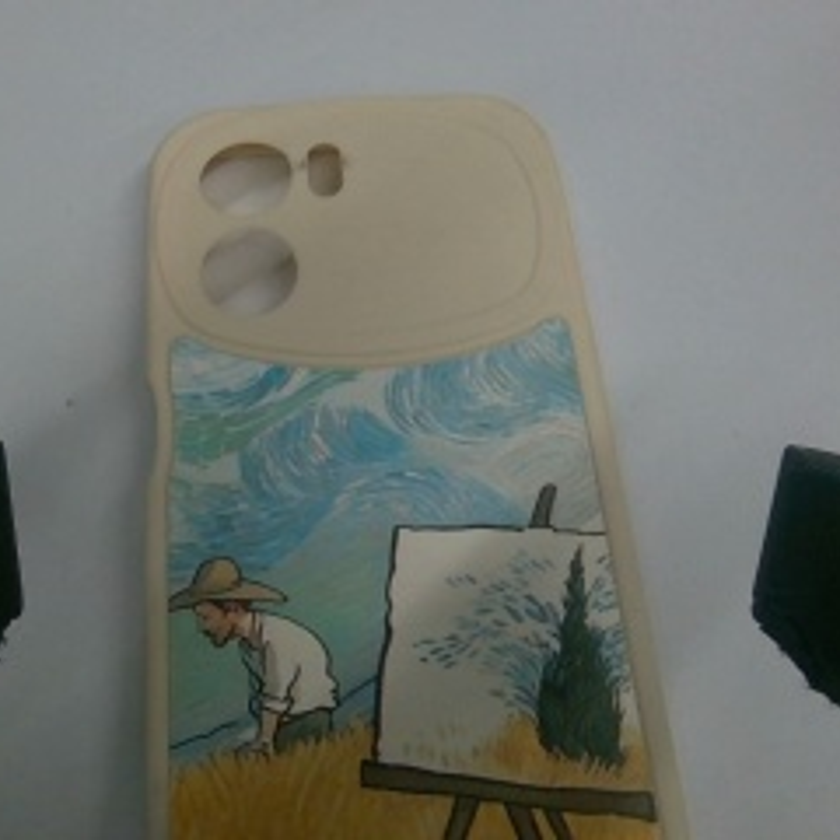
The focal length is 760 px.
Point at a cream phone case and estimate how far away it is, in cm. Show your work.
Position in the image: (390, 474)
Endpoints: (153, 474), (619, 466)
Span in pixels = √((619 − 153)² + (474 − 466)²) = 466 px
Actual span ≈ 8.3 cm
Distance from the camera = focal length × actual span ÷ span in pixels = 760 × 8.3 ÷ 466 = 13.5 cm
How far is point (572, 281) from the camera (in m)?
0.149
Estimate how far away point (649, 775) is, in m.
0.117
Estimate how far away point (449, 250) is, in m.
0.150
